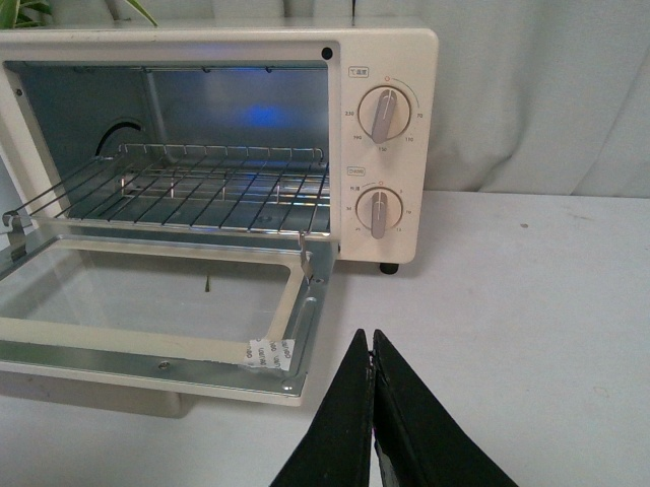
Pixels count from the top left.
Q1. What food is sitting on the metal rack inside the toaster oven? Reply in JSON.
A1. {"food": null, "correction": "There is no food on the rack; it is empty."}

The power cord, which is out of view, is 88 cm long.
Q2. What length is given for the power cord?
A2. 88 cm

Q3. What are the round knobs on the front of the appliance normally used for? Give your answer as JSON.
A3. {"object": "round knobs", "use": "adjusting the cooking settings, such as temperature and time"}

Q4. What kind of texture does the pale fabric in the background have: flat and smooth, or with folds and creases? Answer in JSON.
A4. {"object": "background fabric", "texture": "folds and creases"}

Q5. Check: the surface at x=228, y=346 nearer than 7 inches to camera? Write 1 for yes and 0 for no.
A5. 0

